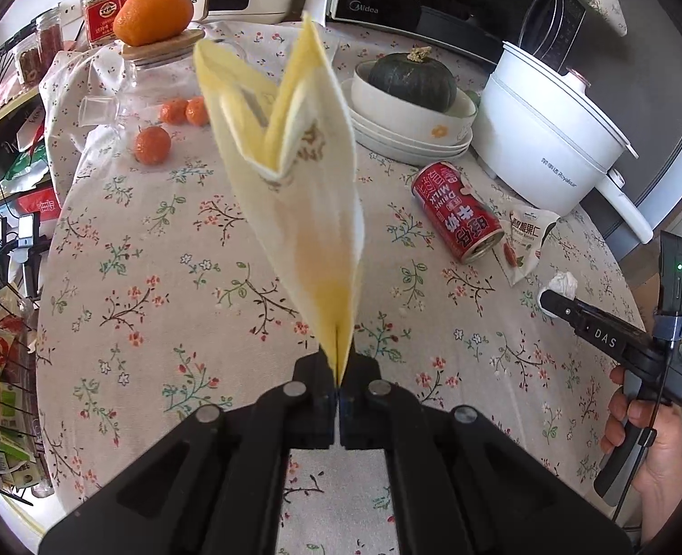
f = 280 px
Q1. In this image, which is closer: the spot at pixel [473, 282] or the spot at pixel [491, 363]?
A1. spot at pixel [491, 363]

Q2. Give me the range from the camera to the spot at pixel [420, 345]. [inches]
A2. 7.4

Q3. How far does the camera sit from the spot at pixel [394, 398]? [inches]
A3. 3.1

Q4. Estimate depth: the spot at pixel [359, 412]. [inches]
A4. 3.0

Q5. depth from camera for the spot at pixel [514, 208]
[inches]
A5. 10.2

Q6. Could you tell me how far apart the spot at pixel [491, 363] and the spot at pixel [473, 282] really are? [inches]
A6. 2.9

